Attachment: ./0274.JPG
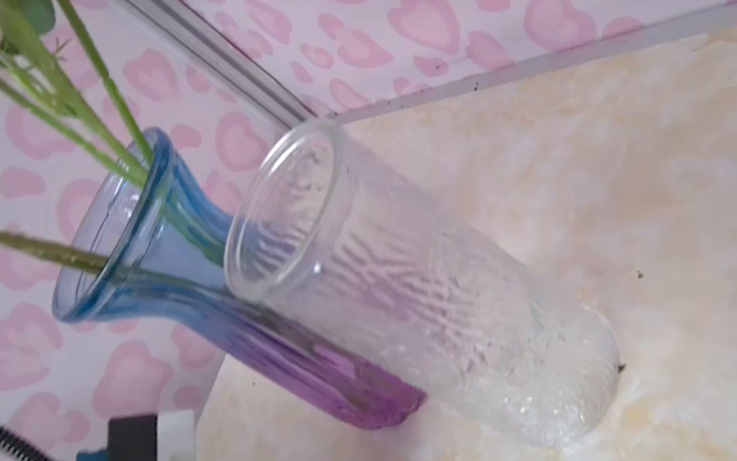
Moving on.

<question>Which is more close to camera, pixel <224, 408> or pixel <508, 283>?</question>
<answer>pixel <508, 283></answer>
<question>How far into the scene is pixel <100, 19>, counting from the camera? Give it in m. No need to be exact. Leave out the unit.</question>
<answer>0.63</answer>
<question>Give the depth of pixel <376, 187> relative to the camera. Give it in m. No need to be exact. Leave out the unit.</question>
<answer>0.18</answer>
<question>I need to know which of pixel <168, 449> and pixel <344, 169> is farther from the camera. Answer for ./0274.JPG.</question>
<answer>pixel <168, 449></answer>
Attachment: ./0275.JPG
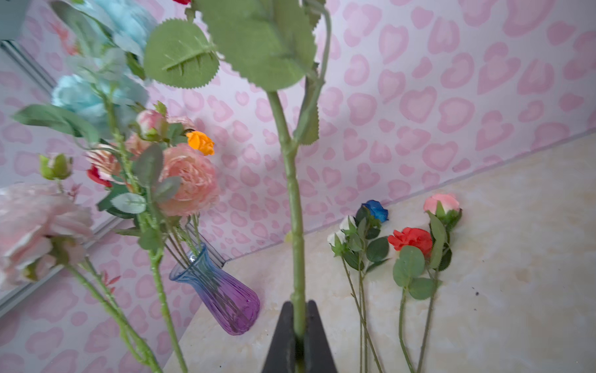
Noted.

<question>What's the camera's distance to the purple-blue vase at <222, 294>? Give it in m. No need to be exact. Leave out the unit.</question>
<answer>0.52</answer>
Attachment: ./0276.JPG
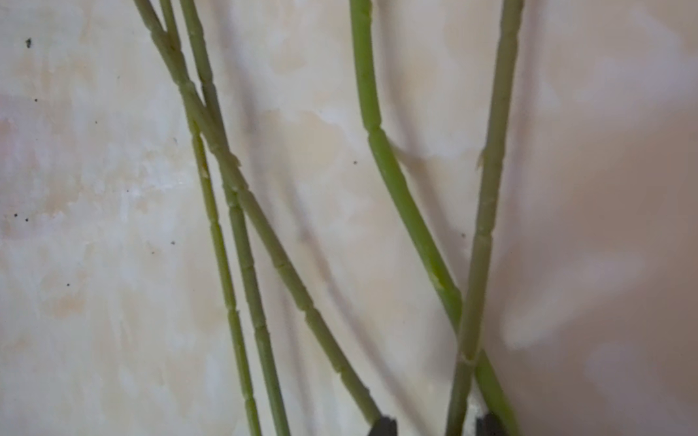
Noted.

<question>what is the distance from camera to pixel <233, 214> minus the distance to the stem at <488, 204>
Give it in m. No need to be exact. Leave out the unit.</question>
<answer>0.06</answer>
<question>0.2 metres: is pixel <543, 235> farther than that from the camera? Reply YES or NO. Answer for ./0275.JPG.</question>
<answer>YES</answer>
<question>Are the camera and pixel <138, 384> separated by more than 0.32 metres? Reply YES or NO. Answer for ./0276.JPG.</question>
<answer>NO</answer>
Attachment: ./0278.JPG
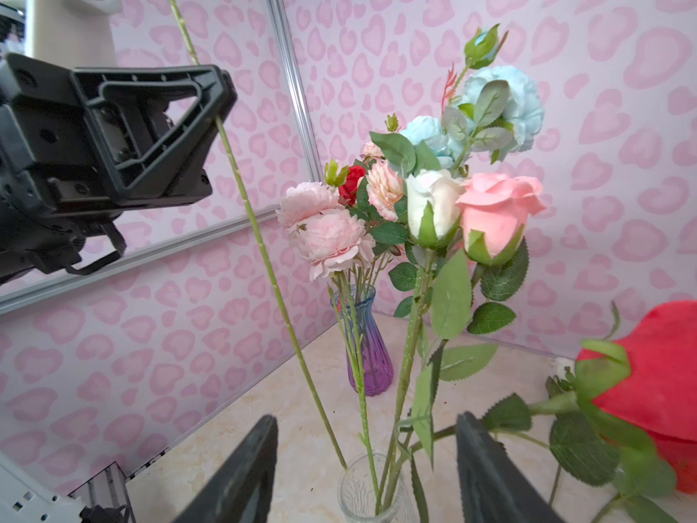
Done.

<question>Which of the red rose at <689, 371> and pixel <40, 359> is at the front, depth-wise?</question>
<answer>red rose at <689, 371></answer>
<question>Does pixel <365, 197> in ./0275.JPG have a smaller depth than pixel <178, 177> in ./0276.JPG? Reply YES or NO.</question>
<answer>NO</answer>
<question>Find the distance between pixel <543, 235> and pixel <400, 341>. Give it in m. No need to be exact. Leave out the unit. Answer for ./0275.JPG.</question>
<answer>0.26</answer>
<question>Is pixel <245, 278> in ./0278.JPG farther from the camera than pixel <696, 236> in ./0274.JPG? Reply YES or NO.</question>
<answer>YES</answer>
